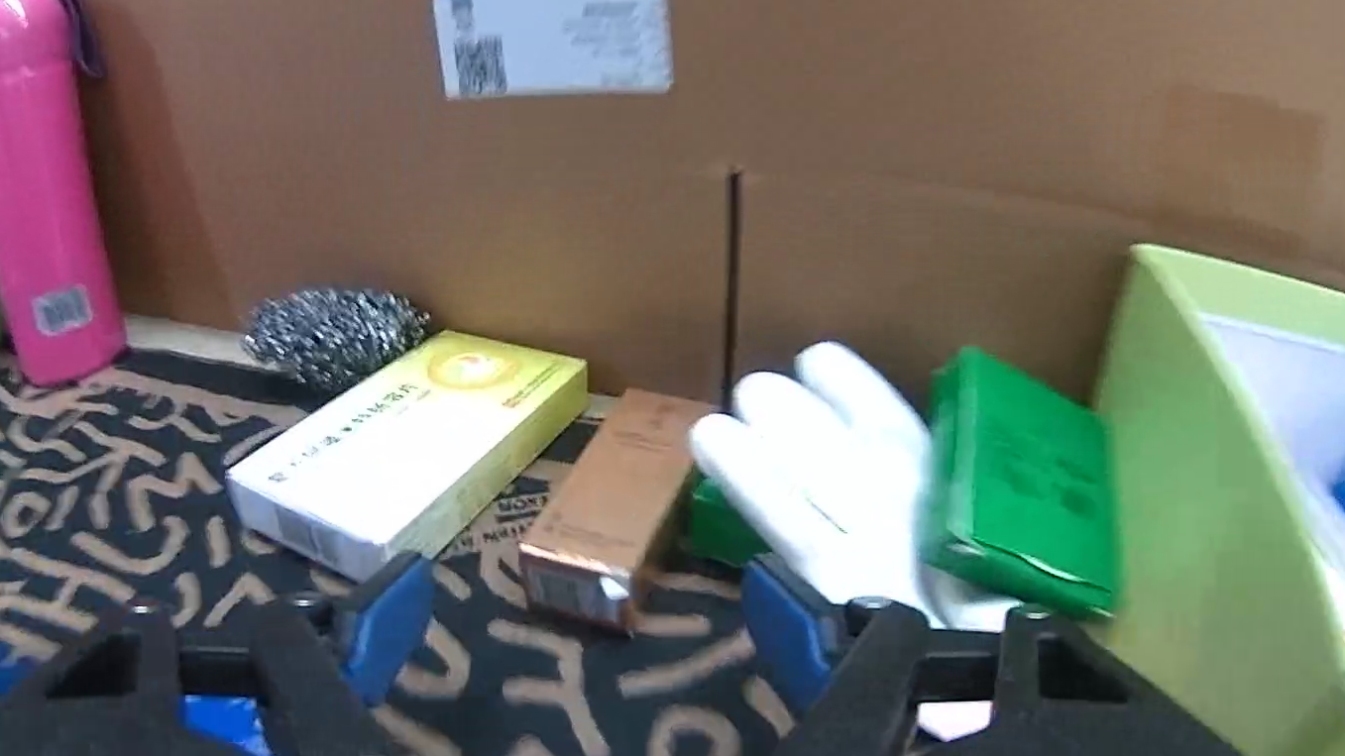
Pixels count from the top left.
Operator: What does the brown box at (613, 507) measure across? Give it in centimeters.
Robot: 3.3 centimeters
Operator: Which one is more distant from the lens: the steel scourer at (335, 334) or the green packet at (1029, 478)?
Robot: the steel scourer
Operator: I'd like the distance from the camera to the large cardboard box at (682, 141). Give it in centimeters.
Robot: 21.9 centimeters
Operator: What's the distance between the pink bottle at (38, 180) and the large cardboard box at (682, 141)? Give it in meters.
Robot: 0.286 meters
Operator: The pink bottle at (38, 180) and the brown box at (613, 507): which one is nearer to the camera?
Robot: the brown box
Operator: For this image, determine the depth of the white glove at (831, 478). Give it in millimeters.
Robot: 181 millimeters
